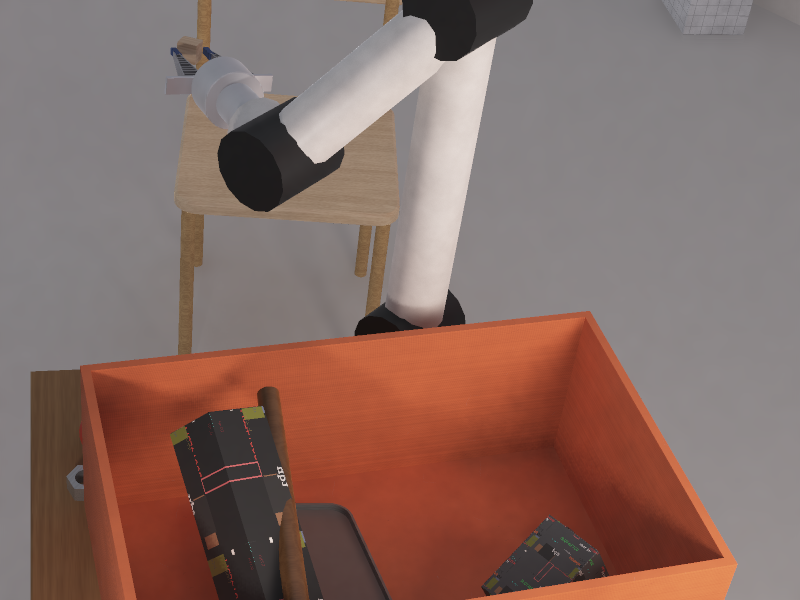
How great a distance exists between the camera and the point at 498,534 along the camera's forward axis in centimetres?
181.6

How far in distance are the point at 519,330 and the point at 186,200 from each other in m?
1.282

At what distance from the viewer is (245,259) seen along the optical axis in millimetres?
3546

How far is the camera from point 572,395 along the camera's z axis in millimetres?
1867

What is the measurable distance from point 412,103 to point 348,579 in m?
2.604

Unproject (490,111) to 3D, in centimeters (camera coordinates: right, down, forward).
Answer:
(24.8, -51.6, 417.0)

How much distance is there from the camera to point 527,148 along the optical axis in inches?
159.28

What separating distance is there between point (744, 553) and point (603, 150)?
1.413 meters

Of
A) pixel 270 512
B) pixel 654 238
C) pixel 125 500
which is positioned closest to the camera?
pixel 270 512

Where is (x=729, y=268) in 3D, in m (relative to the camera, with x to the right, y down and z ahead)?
(0.806, -0.077, 3.727)

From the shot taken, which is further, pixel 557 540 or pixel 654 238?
pixel 654 238

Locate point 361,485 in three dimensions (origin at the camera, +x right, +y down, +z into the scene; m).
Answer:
(-0.047, 0.226, 1.854)

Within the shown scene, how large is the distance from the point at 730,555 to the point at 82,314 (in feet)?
6.836

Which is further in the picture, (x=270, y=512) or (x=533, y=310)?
(x=533, y=310)

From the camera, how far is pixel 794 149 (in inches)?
164.93

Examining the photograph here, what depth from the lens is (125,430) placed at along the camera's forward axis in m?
1.713

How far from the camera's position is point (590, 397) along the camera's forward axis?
1.815 m

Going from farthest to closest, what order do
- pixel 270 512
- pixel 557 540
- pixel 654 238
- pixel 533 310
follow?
pixel 654 238, pixel 533 310, pixel 557 540, pixel 270 512

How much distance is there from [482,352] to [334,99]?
14.64 inches

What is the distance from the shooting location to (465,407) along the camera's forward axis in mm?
1848

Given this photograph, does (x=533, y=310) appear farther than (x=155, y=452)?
Yes

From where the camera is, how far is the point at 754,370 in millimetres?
3436

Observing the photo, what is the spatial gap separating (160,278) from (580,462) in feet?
5.859
